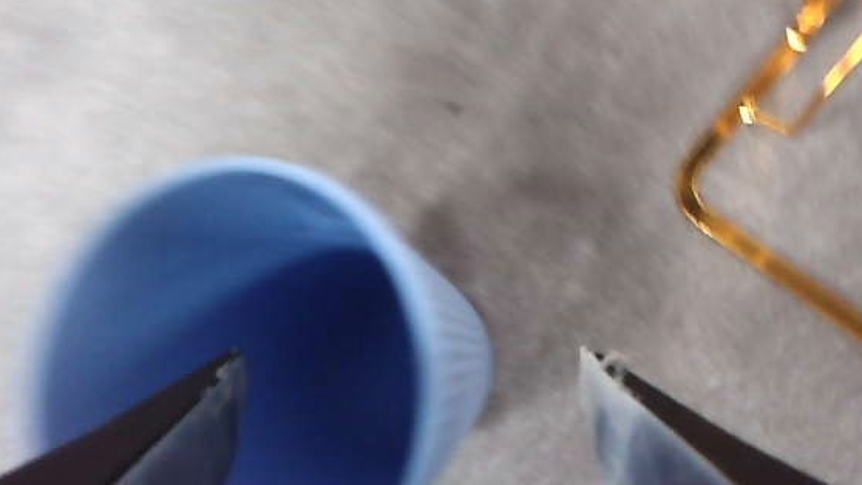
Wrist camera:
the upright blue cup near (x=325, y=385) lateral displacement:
1.2in left.
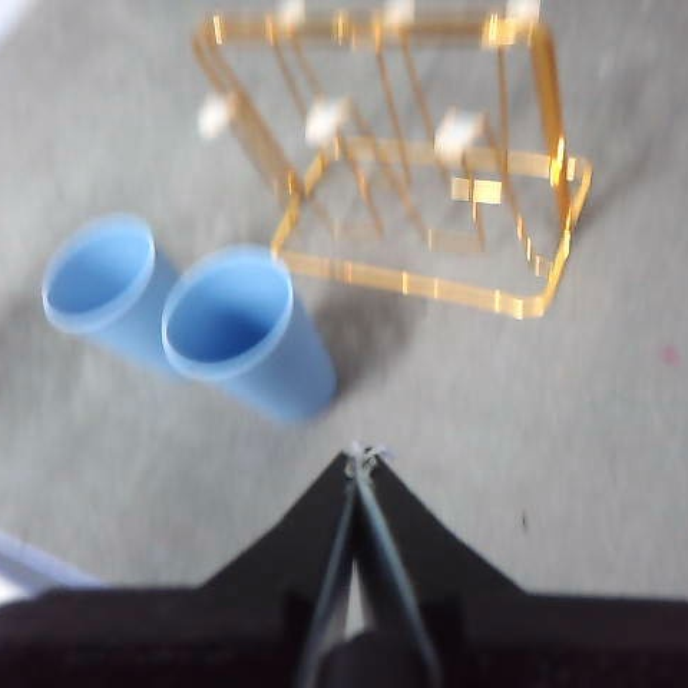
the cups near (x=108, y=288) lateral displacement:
7.3in left.
